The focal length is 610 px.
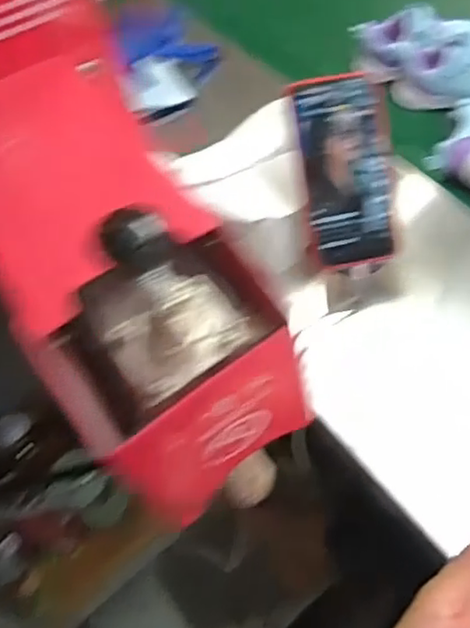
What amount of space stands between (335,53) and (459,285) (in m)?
0.56

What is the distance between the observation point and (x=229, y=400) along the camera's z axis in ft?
0.73

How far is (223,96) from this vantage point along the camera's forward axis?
751 mm

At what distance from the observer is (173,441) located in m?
0.22

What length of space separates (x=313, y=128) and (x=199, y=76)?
31.7 cm

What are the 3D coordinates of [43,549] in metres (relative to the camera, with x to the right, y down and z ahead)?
(-0.210, 0.260, 0.863)

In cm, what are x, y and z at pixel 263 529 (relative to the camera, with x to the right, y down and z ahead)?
(5.7, 30.9, 102.5)

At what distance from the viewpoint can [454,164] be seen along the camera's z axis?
1.909 ft

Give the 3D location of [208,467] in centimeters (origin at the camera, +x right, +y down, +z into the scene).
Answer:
(-0.6, 5.2, 24.9)

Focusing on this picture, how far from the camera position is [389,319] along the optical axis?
0.53 metres

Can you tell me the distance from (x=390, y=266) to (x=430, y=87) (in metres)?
0.26

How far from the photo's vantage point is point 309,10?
3.051ft

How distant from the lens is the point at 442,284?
52.2 cm

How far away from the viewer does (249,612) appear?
1.02 m

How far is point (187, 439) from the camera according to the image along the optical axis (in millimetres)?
224
